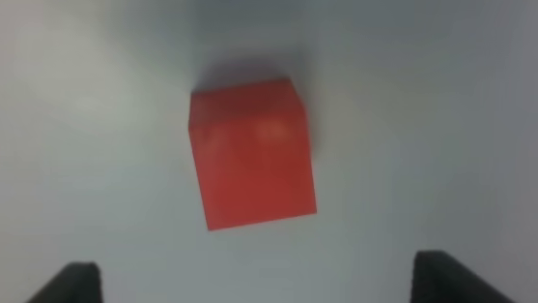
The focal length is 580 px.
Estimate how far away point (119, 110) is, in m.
0.230
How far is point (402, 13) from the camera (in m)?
0.222
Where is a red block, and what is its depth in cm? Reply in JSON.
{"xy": [249, 130], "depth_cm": 19.2}
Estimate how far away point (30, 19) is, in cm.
21.7
